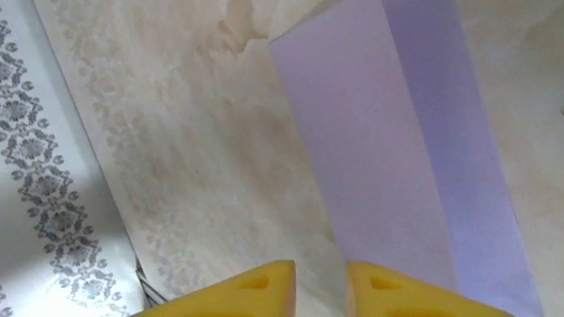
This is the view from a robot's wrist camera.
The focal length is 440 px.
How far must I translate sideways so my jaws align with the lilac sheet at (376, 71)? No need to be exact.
Estimate: 2 centimetres to the right.
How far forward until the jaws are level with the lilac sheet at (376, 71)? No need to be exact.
The lilac sheet at (376, 71): 8 centimetres.
